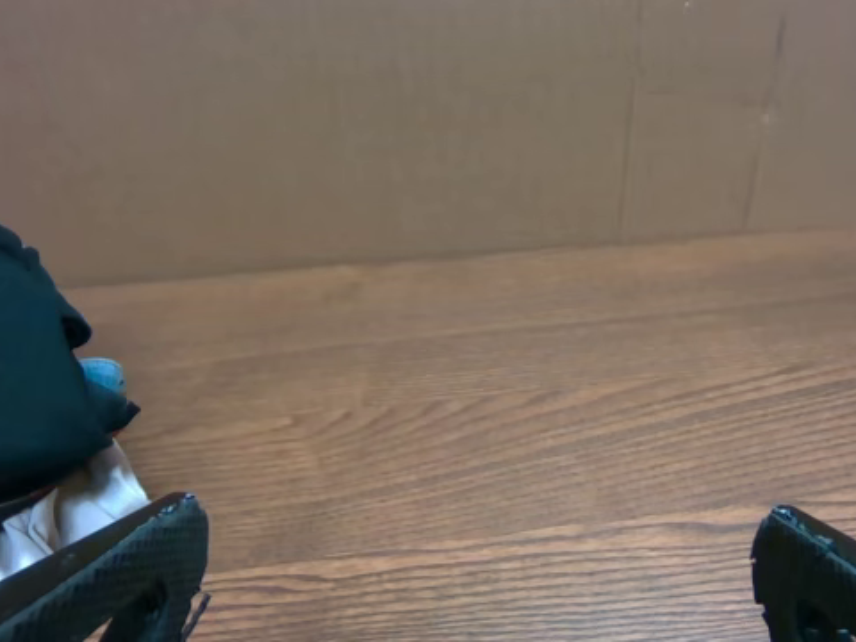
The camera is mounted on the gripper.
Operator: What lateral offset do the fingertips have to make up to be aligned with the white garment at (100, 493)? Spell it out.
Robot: left by eight inches
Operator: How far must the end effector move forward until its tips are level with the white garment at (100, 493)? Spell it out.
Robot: six inches
